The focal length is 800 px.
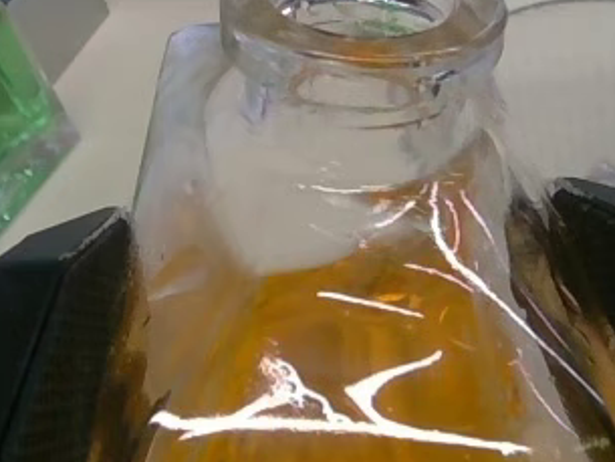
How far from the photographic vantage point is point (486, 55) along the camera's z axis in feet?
0.316

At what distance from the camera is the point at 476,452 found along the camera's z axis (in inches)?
3.01

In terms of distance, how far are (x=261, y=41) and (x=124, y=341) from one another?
38 millimetres

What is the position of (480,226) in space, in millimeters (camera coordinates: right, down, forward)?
(20, -1, 93)

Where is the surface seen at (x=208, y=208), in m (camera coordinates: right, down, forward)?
(-0.012, -0.003, 0.097)

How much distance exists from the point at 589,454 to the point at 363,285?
2.8 centimetres

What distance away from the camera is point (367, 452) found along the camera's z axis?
0.078 m

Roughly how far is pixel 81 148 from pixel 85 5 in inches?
4.86

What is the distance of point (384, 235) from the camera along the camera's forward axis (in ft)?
0.302

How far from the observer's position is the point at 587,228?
0.302 ft

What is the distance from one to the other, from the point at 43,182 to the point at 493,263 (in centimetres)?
31.1

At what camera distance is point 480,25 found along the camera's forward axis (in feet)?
0.319

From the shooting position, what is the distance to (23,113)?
35.2cm

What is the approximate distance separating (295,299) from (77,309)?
2.4cm

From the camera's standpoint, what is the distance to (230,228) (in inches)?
3.72

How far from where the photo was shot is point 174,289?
0.298 feet

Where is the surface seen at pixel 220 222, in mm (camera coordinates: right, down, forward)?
(-11, -1, 95)

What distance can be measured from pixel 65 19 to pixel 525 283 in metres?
0.408
